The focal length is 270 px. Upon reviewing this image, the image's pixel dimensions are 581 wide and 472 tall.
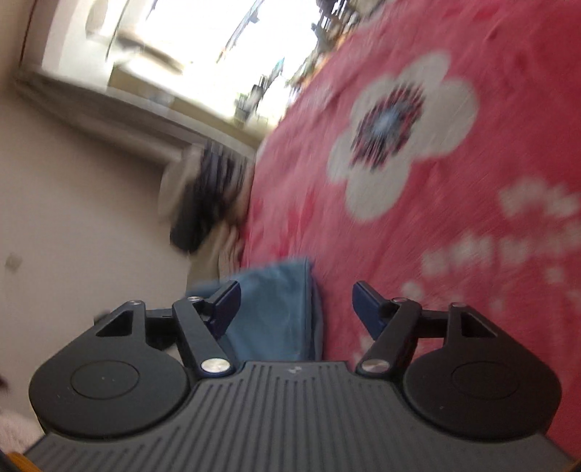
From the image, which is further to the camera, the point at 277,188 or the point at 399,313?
the point at 277,188

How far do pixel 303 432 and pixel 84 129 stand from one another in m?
2.427

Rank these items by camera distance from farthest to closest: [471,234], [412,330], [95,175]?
[95,175] > [471,234] > [412,330]

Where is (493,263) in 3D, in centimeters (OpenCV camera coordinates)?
(12.0, 2.1, 13.4)

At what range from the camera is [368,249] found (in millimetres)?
242

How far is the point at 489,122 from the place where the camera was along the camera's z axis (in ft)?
0.542

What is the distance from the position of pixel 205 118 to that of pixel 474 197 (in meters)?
2.224

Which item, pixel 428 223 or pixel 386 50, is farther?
pixel 386 50

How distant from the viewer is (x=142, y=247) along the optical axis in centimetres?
144.7

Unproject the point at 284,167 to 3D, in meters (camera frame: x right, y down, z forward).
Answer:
(-0.025, -0.124, 0.548)

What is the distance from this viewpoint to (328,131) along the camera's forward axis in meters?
0.429

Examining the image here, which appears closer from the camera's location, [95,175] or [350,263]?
[350,263]

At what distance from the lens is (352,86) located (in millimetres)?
417

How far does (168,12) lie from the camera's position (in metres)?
2.265

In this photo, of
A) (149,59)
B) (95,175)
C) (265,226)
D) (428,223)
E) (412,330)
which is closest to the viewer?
(412,330)

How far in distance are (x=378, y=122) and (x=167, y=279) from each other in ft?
4.813

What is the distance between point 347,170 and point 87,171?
1965mm

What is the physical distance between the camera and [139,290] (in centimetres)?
127.0

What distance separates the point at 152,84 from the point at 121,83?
0.305 meters

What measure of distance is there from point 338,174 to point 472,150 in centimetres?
19.1

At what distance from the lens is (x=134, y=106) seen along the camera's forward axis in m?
1.586

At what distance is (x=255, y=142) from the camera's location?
7.036 ft

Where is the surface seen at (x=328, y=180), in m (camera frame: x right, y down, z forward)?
(0.042, -0.064, 0.363)
